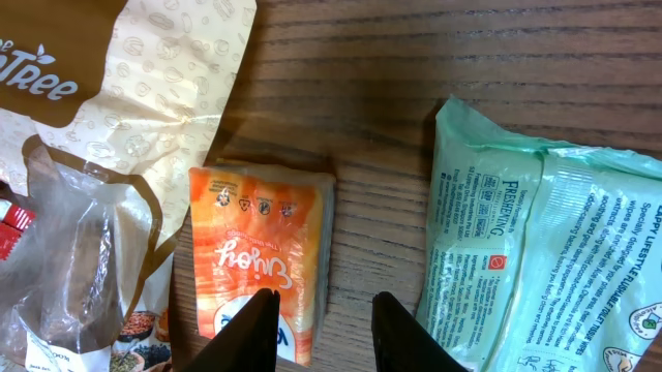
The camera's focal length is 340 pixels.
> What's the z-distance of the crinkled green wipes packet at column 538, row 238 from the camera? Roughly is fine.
I'd estimate 0.10 meters.
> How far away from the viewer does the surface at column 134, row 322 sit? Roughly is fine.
Around 0.15 meters.
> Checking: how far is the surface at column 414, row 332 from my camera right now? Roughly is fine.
0.07 meters from the camera.
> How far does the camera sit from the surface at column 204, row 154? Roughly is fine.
Estimated at 0.13 meters.
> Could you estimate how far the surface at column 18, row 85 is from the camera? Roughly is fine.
I'd say 0.12 meters.
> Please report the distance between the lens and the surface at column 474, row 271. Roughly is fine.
Approximately 0.11 meters.
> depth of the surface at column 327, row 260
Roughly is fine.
It's 0.14 meters away.
